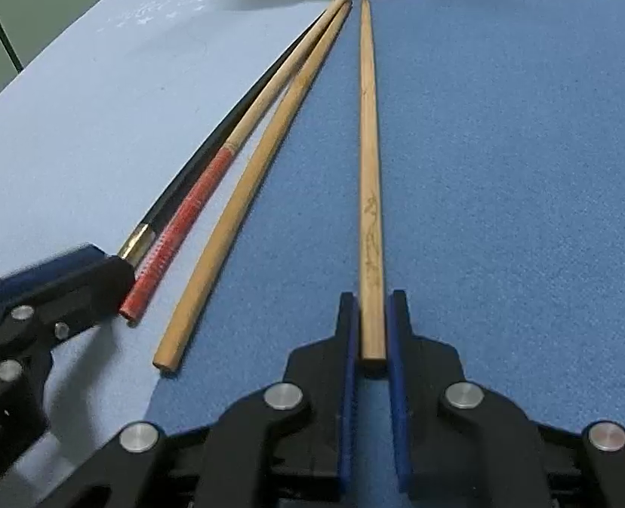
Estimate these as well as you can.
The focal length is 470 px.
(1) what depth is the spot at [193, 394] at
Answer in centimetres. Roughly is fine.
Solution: 13 centimetres
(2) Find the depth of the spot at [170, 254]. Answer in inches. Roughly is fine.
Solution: 6 inches
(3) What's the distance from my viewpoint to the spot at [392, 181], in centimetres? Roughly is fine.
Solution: 16 centimetres
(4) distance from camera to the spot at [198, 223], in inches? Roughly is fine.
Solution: 7 inches
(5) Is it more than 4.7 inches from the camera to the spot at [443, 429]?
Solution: No
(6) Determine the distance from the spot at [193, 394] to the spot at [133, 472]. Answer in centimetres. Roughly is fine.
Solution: 6 centimetres
